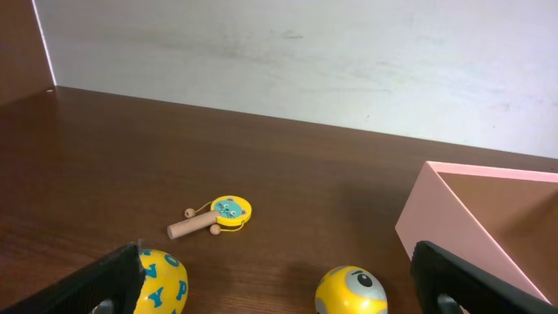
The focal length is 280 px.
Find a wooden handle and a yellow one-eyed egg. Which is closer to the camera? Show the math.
Wooden handle: at (190, 225), depth: about 30.8 cm
Yellow one-eyed egg: at (350, 292), depth: about 21.6 cm
Comparison: 21.6 < 30.8
Answer: yellow one-eyed egg
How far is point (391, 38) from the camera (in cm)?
52.8
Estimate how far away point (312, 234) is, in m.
0.340
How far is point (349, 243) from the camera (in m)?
0.333
